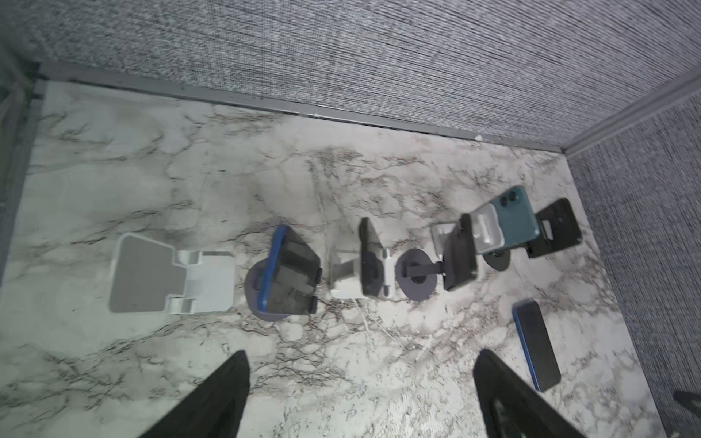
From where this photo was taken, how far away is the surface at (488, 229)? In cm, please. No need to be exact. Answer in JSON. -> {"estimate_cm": 38}
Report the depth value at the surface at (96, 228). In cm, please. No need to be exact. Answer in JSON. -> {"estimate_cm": 29}
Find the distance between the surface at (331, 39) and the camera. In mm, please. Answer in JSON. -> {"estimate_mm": 380}
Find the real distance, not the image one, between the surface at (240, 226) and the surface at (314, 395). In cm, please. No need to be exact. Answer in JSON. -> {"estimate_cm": 24}
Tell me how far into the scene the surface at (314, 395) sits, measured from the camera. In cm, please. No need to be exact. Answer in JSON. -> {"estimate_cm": 33}
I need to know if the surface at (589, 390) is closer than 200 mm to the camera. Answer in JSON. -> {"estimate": false}
